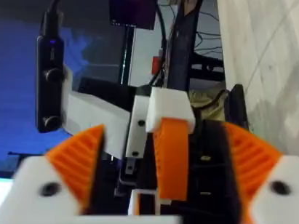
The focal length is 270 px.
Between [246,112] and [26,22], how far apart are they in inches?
108.15

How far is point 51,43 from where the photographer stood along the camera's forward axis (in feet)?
0.968

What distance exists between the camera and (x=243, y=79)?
0.475m

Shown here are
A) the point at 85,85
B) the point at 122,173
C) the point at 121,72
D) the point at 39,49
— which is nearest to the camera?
the point at 39,49

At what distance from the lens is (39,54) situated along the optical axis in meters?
0.295

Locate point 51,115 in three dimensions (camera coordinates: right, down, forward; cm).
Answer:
(-12.1, 0.4, 33.4)

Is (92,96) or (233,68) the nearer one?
(92,96)

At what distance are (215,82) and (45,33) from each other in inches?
91.74

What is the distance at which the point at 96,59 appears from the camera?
2400 millimetres

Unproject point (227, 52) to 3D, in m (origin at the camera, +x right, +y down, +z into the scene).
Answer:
(0.170, -0.130, 0.578)

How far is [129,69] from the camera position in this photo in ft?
7.590

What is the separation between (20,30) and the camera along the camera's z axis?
2616mm

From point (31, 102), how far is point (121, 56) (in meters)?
0.894

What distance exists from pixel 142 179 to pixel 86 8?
2.587 m

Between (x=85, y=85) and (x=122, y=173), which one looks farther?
(x=85, y=85)

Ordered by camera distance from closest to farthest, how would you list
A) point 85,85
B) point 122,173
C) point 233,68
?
point 122,173 → point 85,85 → point 233,68

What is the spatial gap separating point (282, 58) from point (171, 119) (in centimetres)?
23.3

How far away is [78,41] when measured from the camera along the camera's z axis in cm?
245.1

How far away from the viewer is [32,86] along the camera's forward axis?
2440 millimetres

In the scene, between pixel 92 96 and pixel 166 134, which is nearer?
pixel 166 134

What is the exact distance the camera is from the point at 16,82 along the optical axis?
2.438m

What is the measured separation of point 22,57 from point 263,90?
256.8cm

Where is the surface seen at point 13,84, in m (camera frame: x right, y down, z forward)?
(-1.217, -0.251, 2.429)
